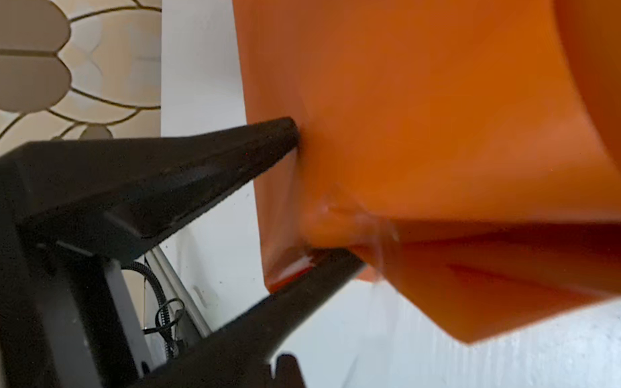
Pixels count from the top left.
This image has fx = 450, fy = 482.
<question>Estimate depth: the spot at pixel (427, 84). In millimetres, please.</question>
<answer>85 mm.</answer>
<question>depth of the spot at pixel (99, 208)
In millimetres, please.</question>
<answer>117 mm.</answer>
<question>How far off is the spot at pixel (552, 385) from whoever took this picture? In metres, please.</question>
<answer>0.167 m.</answer>
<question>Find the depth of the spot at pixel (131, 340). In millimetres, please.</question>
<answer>144 mm.</answer>
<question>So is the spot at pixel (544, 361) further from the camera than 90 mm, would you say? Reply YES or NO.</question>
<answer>YES.</answer>
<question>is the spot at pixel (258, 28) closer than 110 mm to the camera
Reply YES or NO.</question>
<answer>NO.</answer>
